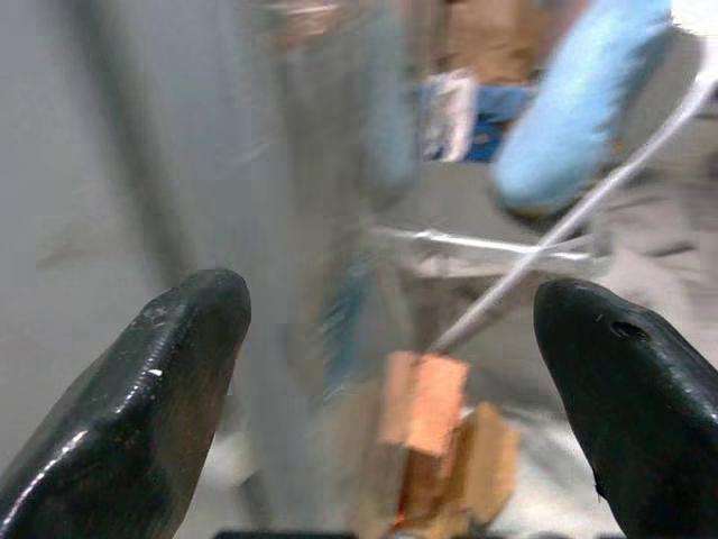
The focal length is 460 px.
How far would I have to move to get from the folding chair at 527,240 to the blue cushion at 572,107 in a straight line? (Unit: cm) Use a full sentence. The straight-line distance between the folding chair at 527,240 and the blue cushion at 572,107 is 24 cm.
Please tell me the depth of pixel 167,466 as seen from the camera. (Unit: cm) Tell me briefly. Pixel 167,466 sits 7 cm from the camera.
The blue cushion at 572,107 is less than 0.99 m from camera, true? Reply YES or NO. YES
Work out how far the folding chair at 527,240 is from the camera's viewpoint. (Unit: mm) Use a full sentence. Seen from the camera, the folding chair at 527,240 lies at a depth of 816 mm.
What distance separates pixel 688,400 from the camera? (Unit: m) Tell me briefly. Pixel 688,400 is at a depth of 0.06 m.
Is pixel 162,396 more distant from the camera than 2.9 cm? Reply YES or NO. YES
